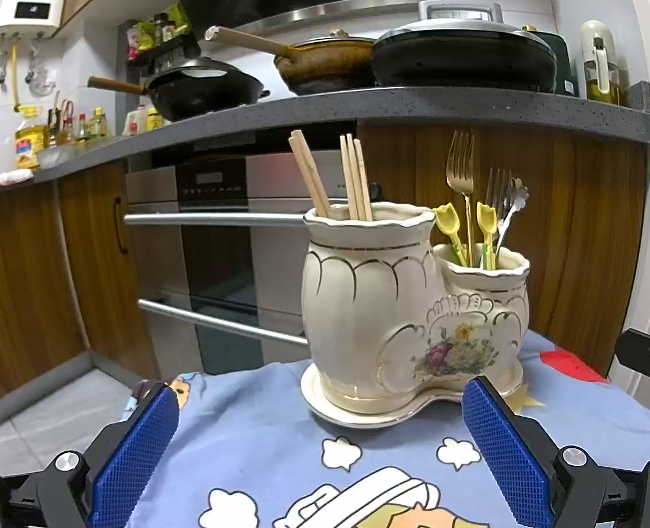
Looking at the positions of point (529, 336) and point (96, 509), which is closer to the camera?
point (96, 509)

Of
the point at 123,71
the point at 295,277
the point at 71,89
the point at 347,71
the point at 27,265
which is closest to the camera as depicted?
the point at 295,277

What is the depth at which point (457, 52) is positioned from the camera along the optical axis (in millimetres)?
367

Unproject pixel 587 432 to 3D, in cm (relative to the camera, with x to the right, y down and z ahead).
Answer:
(20.5, 12.7, 19.7)

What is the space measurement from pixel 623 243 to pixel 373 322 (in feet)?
1.40

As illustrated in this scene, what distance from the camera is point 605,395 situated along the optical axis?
23.2 centimetres

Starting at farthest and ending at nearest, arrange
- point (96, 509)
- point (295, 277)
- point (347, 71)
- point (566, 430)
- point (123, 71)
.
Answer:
point (123, 71) > point (347, 71) > point (295, 277) > point (566, 430) > point (96, 509)

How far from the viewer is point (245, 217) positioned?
569mm

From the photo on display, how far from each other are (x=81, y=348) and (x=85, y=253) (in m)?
0.41

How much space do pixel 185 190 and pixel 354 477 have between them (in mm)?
634

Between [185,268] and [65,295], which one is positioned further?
[65,295]

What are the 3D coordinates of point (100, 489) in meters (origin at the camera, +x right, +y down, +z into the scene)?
(-0.049, 0.048, 0.054)

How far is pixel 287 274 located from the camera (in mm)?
620

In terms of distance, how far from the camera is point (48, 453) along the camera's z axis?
690mm

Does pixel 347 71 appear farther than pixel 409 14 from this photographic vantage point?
No

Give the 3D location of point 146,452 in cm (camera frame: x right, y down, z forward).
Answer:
(-4.8, 4.9, 7.6)

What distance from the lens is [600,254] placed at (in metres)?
0.39

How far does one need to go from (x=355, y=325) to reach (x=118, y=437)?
0.488ft

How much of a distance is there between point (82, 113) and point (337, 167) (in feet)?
4.46

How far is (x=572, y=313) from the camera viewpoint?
0.42m

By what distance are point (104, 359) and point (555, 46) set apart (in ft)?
5.41

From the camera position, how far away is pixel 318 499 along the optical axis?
17.9 centimetres

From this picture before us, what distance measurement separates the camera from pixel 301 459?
8.28 inches
